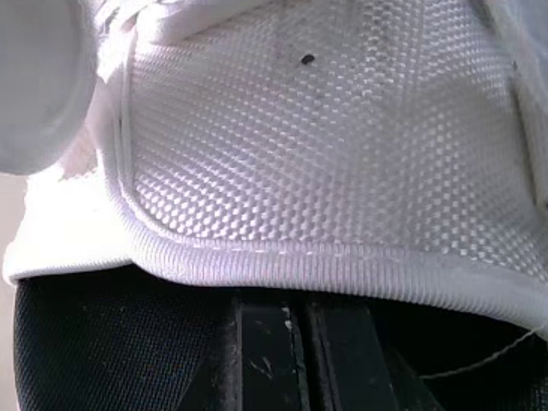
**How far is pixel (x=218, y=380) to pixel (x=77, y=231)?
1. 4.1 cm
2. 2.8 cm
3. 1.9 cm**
1. 4.1 cm

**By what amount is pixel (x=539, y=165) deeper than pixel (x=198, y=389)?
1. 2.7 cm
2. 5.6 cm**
1. 2.7 cm

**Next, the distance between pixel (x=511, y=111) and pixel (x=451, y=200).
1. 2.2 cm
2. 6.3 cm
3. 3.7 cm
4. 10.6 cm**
1. 2.2 cm

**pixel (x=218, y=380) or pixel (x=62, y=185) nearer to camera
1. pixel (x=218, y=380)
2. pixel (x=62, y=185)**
1. pixel (x=218, y=380)

